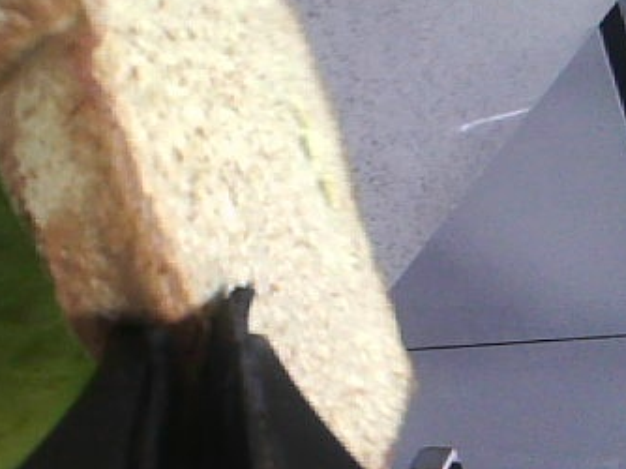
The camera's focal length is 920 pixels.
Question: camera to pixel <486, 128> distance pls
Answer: Maybe 0.482 metres.

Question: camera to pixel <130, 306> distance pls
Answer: Maybe 0.118 metres.

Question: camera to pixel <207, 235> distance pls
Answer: Maybe 0.128 metres.

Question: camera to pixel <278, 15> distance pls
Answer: Maybe 0.168 metres.

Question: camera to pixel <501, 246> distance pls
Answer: Maybe 1.095 metres.

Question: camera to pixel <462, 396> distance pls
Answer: Maybe 1.206 metres.

